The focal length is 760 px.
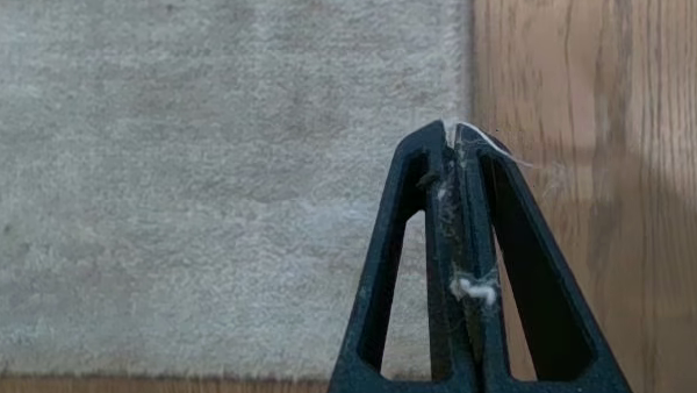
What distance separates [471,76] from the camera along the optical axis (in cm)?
55.9

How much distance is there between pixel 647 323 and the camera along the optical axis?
564mm

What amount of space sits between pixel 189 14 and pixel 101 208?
0.160m

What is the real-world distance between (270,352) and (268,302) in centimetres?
3.7

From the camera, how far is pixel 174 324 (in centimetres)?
57.4

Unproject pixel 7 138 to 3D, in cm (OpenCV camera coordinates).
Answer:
(-25.8, -4.4, 58.0)

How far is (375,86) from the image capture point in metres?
0.555

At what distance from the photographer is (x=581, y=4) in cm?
54.9

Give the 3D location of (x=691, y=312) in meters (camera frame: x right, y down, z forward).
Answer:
(0.262, 0.088, 0.561)

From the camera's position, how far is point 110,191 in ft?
1.886

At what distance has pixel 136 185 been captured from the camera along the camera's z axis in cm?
57.3

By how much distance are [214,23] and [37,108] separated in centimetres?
14.9

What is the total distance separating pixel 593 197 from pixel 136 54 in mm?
358

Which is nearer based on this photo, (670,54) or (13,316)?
(670,54)

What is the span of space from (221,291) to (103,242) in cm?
9.7

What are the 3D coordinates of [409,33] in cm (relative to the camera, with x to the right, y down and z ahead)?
(4.5, -12.0, 55.1)

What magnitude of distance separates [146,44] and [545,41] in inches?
11.68

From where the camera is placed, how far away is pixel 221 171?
56.7cm

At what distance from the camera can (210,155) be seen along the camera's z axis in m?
0.567

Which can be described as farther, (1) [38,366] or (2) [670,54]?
(1) [38,366]
